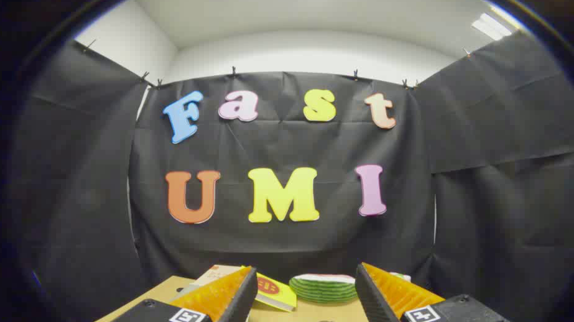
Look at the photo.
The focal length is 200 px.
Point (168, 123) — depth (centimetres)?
109.6

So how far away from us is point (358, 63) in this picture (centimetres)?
126.9

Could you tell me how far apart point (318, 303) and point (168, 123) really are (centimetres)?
136.8

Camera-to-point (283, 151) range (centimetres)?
103.4

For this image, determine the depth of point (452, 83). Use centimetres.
72.8

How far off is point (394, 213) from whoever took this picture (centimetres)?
89.0

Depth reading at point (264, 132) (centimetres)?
106.8

